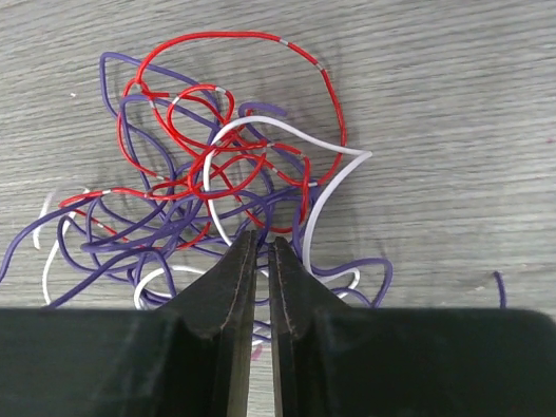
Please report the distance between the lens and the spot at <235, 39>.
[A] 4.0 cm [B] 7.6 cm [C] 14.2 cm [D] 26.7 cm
C
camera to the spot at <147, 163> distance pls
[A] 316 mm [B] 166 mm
B
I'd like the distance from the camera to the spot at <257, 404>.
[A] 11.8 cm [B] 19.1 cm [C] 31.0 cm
B
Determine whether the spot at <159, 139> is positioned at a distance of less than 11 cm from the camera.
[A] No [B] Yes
A
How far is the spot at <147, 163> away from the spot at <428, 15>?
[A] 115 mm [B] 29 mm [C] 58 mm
A
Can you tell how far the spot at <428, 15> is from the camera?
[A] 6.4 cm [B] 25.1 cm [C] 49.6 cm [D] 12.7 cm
D
